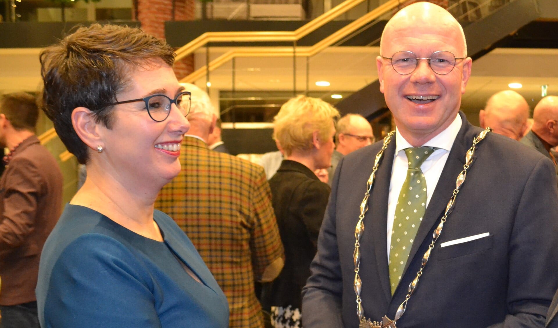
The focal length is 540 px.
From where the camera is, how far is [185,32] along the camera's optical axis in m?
8.49

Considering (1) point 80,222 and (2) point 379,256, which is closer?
(1) point 80,222

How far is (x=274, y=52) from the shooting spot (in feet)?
21.0

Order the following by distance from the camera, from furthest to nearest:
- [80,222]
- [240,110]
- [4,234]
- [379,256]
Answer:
[240,110], [4,234], [379,256], [80,222]

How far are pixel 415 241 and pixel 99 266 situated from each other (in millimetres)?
823

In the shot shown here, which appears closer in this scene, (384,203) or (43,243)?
(384,203)

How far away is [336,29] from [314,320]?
284 inches

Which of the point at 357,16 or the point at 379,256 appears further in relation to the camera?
the point at 357,16

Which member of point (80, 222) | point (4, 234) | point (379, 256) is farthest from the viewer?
point (4, 234)

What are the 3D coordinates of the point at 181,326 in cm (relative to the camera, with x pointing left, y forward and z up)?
(24, 130, -39)

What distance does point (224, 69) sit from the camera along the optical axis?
23.2 feet

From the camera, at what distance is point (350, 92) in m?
8.38

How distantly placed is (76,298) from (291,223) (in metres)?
1.77

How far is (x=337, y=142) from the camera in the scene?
499 centimetres

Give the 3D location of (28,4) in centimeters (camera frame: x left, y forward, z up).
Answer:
(450, 968, 288)

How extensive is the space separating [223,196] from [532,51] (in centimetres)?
747

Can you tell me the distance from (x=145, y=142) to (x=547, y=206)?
1.04 metres

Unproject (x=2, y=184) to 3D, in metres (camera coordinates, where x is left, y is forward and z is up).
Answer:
(1.50, 2.91, -0.11)

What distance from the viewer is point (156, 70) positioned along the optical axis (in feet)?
4.55

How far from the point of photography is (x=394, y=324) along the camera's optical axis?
1461 millimetres

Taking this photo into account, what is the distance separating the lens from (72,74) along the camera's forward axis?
1300 mm

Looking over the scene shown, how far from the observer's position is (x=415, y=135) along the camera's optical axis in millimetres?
1619

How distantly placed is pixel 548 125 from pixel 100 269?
11.6 feet
